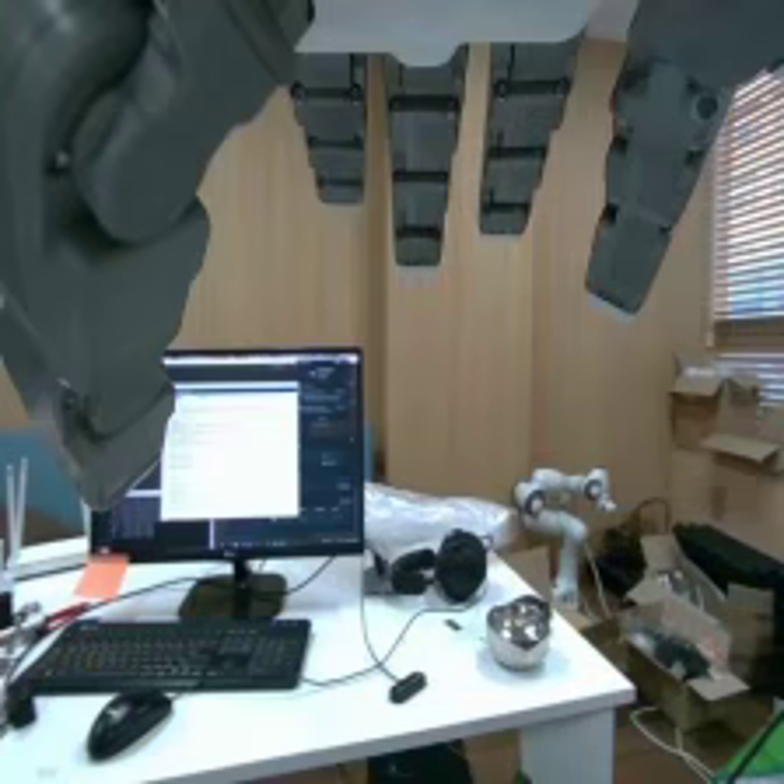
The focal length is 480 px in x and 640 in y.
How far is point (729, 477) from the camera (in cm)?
266.4
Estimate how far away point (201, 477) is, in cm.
98.0
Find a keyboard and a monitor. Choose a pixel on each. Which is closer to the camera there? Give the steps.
Keyboard: at (92, 656), depth ≈ 80.5 cm
Monitor: at (264, 456), depth ≈ 99.6 cm
Depths: 80.5 < 99.6
Answer: keyboard
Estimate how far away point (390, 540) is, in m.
1.09
